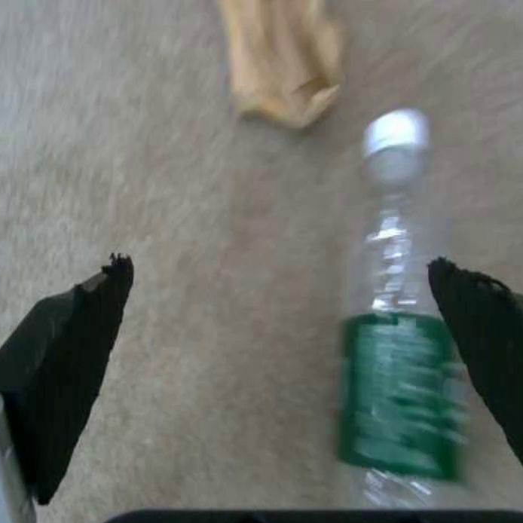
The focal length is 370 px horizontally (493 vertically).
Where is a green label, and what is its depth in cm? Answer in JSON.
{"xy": [402, 411], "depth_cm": 15.5}
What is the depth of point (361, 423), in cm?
16.3
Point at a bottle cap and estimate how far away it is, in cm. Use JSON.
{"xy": [402, 126], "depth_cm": 21.5}
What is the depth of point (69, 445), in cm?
8.5
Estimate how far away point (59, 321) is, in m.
0.086
